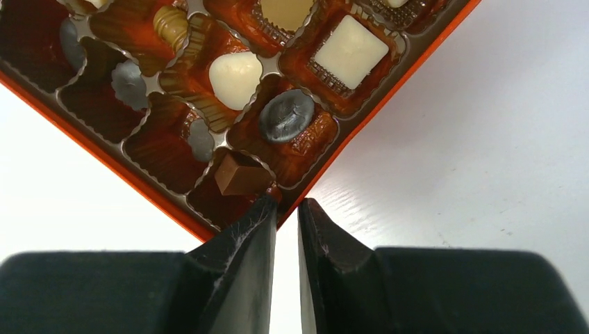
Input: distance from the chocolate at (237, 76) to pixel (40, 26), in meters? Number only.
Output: 0.100
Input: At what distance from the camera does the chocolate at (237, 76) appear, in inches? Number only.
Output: 5.7
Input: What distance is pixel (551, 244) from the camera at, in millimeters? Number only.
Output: 178
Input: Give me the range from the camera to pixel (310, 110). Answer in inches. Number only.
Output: 5.8
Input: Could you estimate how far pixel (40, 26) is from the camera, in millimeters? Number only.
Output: 146
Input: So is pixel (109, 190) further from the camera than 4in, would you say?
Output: yes
